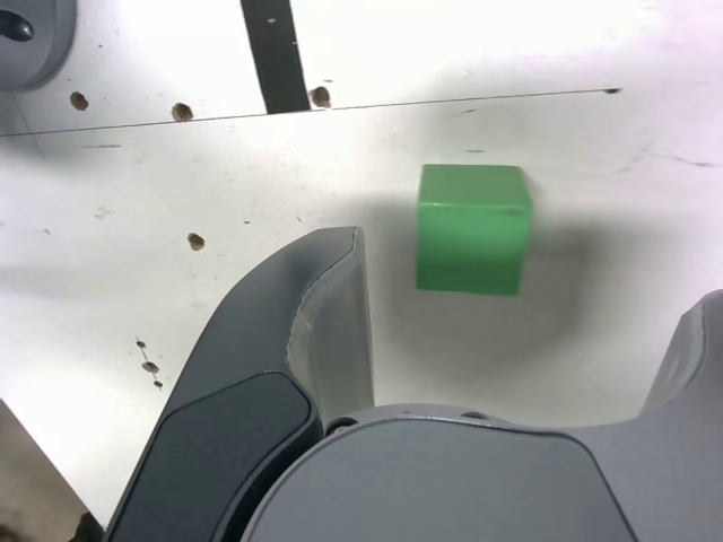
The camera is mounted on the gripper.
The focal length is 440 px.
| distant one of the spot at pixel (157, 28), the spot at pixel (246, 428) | The spot at pixel (157, 28) |
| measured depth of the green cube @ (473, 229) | 0.157 m |
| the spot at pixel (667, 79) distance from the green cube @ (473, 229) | 0.087 m |
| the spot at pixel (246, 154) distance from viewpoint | 0.200 m |
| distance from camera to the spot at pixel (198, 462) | 0.063 m |
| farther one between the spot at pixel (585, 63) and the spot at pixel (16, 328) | The spot at pixel (16, 328) |
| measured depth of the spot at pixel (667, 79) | 0.156 m |
